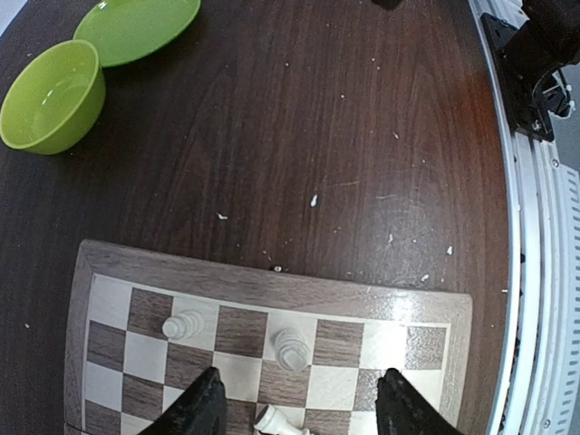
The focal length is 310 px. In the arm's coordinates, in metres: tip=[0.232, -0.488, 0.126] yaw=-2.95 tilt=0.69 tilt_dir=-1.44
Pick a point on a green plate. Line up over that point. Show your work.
Green plate: pixel (125, 29)
Where the gripper would land: (297, 366)
Offset right in the picture ~ -0.192 m
Offset up in the picture ~ 0.303 m
Picture right, in the arm's axes = (cos(yaw), sin(yaw)) = (cos(-2.95), sin(-2.95)) = (-0.982, -0.190)
Picture up, in the arm's axes = (-sin(yaw), cos(yaw)) = (0.190, -0.982)
Move = offset right * picture right + offset up * picture up = -0.192 * (-0.982, -0.190) + 0.303 * (0.190, -0.982) = (0.246, -0.261) m
Target = tip + move = (0.232, -0.488) + (0.246, -0.261) = (0.478, -0.749) m
Length of the move = sqrt(0.246**2 + (-0.261)**2) = 0.359 m
Lined up before moving (within 0.02 m)? 0.359 >= 0.02, so no
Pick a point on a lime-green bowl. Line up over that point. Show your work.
Lime-green bowl: pixel (53, 101)
Where the gripper would land: (297, 366)
Offset right in the picture ~ -0.239 m
Offset up in the picture ~ 0.199 m
Picture right, in the arm's axes = (cos(yaw), sin(yaw)) = (cos(-2.95), sin(-2.95)) = (-0.982, -0.190)
Picture up, in the arm's axes = (-sin(yaw), cos(yaw)) = (0.190, -0.982)
Move = offset right * picture right + offset up * picture up = -0.239 * (-0.982, -0.190) + 0.199 * (0.190, -0.982) = (0.273, -0.150) m
Target = tip + move = (0.232, -0.488) + (0.273, -0.150) = (0.505, -0.638) m
Length of the move = sqrt(0.273**2 + (-0.150)**2) = 0.311 m
Lined up before moving (within 0.02 m)? 0.311 >= 0.02, so no
